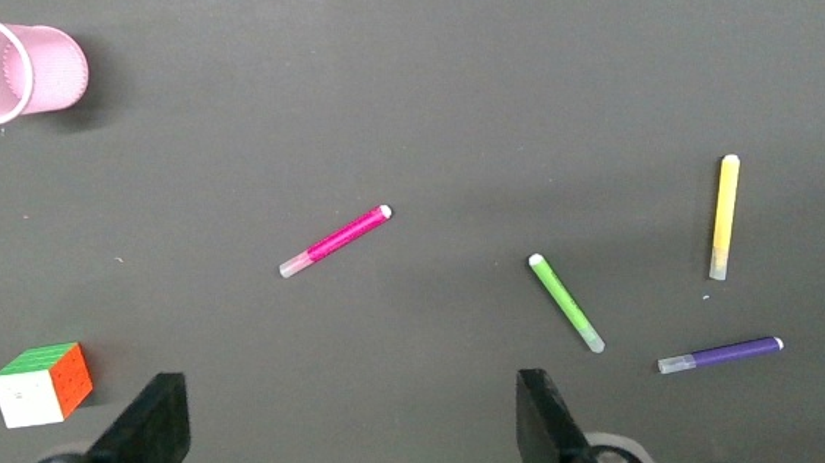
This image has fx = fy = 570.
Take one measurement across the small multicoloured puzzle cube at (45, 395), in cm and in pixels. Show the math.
Physical size ≈ 8.3 cm
Opposite edges: (33, 350), (52, 422)
Size in pixels = √((52 − 33)² + (422 − 350)²) = 74 px
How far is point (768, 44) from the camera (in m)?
0.545
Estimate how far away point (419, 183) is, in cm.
58.2
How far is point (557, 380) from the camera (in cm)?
63.0
